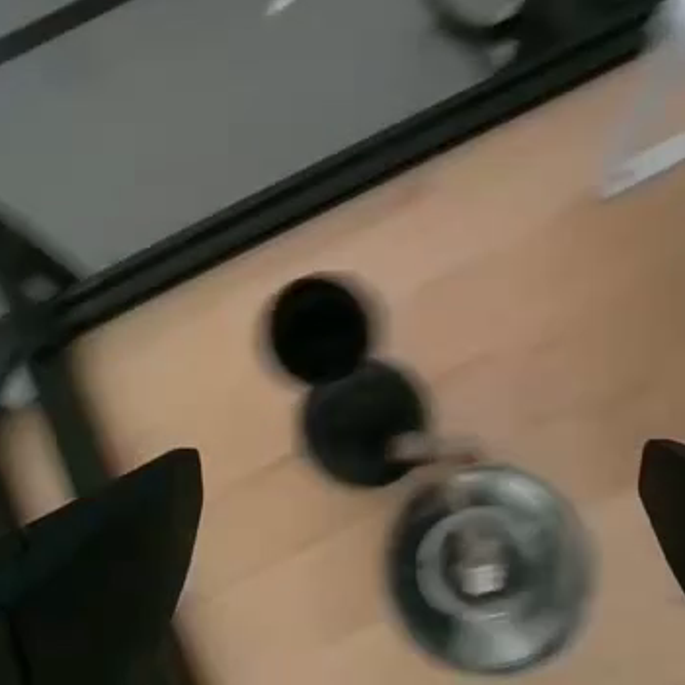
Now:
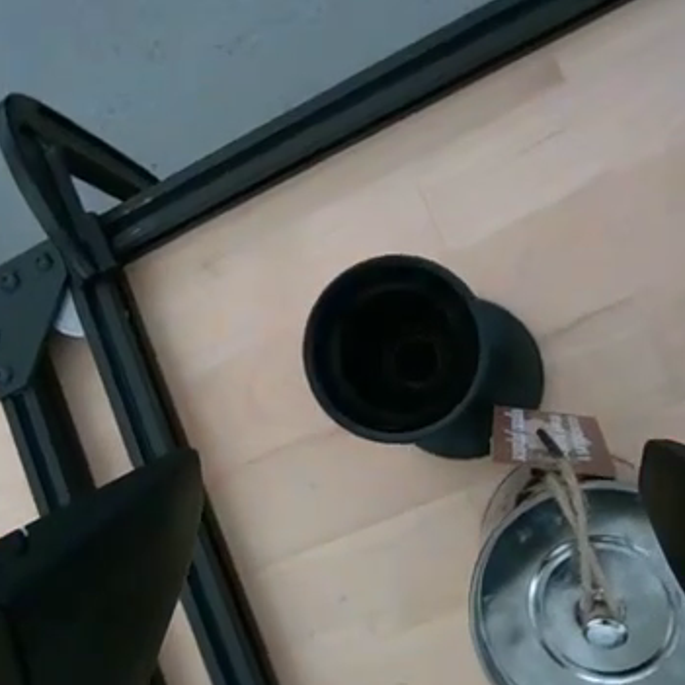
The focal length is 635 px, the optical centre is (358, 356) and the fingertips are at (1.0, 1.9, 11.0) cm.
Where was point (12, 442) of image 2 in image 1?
out of view
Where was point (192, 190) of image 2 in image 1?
[135, 274]
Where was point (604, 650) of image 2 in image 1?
[486, 592]
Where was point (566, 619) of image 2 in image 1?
[457, 571]
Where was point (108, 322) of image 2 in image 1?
[53, 390]
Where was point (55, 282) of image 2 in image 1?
[0, 358]
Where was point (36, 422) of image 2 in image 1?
out of view
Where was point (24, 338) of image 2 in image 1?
out of view
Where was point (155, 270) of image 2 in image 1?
[97, 344]
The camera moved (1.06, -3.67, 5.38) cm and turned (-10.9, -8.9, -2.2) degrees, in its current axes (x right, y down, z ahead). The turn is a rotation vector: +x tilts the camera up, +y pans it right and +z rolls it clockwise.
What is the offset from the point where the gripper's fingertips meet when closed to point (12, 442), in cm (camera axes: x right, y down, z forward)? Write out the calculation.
Match in image 1: out of view, so can't triangulate
Depth by eye ≈ 30.3 cm
Right of the camera ≈ -16.7 cm
Down from the camera ≈ 4.1 cm
Offset = (right, down, depth) - fingertips = (-16.7, 4.1, 30.3) - (1.0, 1.9, 11.0) = (-17.7, 2.2, 19.3) cm
Between the fingers? no
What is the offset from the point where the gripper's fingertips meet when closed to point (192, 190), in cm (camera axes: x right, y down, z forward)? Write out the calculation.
Match in image 1: (135, 274)
Lens distortion: small
Without the rotation = (135, 274) rotated by (10.9, 8.9, 2.2) degrees = (239, 146)
Disparity in x = 239 - 192 = 47 px
Pixels from centre = 239 - 358 = -119 px
Depth = (focal length · move right - pixels from centre · move ahead) / disparity = (635 · 1.06 - (-119) · 5.38) / 47 = (673.1 - (-640.22)) / 47 = 1313.32 / 47 = 27.9 cm
Right of the camera ≈ -7.4 cm
Down from the camera ≈ -7.4 cm
Offset = (right, down, depth) - fingertips = (-7.4, -7.4, 27.9) - (1.0, 1.9, 11.0) = (-8.4, -9.3, 16.9) cm
Between the fingers? no
